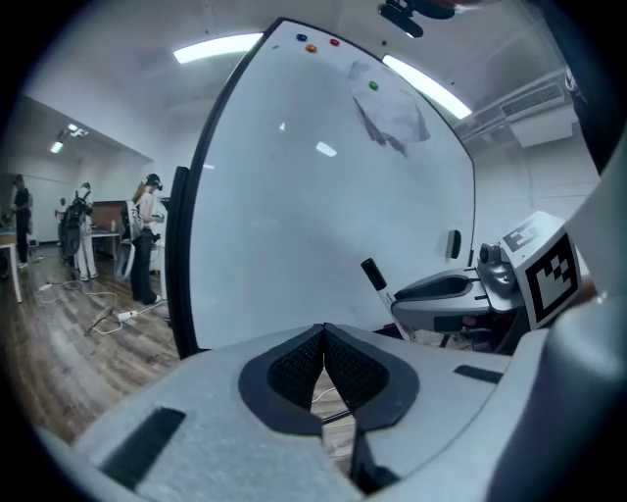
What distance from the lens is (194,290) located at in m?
0.196

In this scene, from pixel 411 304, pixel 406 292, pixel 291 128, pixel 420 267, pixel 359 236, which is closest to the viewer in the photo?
pixel 411 304

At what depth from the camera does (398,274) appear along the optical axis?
376 mm

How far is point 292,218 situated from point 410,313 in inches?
8.59

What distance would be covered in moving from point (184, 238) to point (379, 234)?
378mm

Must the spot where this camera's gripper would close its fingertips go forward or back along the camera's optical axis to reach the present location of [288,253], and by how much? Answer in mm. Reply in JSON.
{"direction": "forward", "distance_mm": 143}

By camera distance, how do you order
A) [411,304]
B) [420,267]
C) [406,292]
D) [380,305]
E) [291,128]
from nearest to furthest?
[411,304] → [406,292] → [291,128] → [380,305] → [420,267]

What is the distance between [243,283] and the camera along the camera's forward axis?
0.229 meters

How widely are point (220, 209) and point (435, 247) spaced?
0.619 metres

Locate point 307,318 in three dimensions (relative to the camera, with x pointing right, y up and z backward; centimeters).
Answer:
(-2.3, -13.8, -28.4)

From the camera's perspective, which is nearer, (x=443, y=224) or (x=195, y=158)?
(x=195, y=158)

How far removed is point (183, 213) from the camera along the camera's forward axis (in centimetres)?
17.4

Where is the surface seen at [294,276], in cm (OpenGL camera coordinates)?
(-4.3, -4.6, -26.3)

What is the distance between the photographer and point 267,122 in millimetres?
204

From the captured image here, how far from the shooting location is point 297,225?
0.253 m

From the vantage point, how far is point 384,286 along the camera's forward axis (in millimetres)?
167

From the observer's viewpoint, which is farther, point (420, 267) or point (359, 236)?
point (420, 267)

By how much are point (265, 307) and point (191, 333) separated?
0.150m

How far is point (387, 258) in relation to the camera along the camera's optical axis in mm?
349

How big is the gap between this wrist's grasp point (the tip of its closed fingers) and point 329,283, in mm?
185

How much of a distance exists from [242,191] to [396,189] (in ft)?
1.131

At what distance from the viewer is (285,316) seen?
10.44 inches

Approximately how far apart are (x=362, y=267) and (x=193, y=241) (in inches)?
9.82

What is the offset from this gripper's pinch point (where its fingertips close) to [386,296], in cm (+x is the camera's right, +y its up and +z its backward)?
(7.5, -0.3, -5.6)

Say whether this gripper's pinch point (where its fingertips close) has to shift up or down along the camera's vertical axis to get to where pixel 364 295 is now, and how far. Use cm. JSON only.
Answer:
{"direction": "down", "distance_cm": 5.5}

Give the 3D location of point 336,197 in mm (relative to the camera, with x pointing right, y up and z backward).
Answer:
(35, 102, -273)

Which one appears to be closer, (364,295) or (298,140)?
(298,140)
